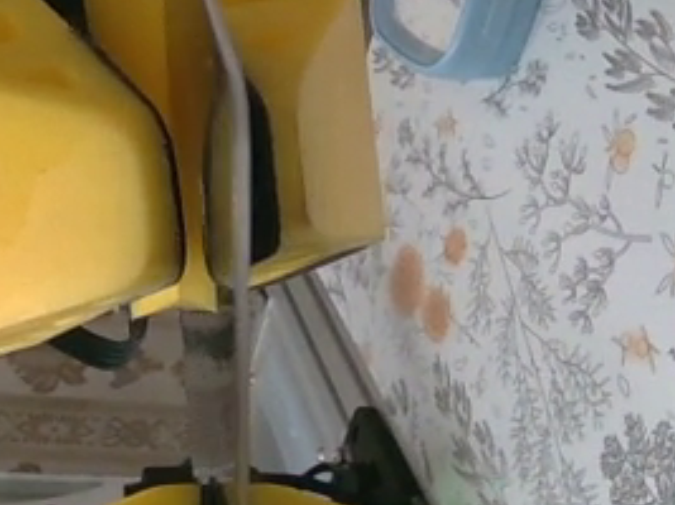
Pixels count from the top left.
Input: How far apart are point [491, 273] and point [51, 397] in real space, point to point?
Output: 0.436 m
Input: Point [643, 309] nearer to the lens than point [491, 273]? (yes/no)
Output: yes
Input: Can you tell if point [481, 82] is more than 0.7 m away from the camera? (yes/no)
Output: no
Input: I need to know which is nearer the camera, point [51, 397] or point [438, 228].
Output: point [438, 228]
